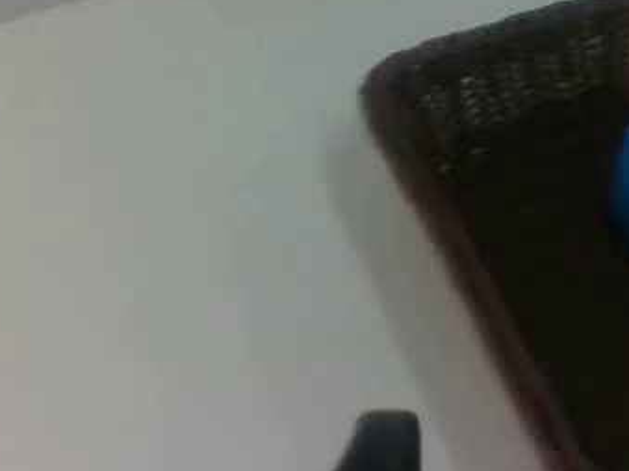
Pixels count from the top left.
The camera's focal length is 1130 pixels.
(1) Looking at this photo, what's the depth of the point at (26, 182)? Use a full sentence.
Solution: The point at (26, 182) lies at roughly 64.7 cm from the camera.
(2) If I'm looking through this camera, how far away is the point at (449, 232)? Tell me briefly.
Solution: The depth of the point at (449, 232) is 50.2 cm.
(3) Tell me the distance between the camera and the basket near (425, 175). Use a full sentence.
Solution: Measured from the camera, the basket near (425, 175) is 52.7 cm away.
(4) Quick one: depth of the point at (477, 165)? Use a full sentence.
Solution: In this image, the depth of the point at (477, 165) is roughly 60.5 cm.
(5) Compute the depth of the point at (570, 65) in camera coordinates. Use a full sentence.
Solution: The distance from the camera to the point at (570, 65) is 60.9 cm.
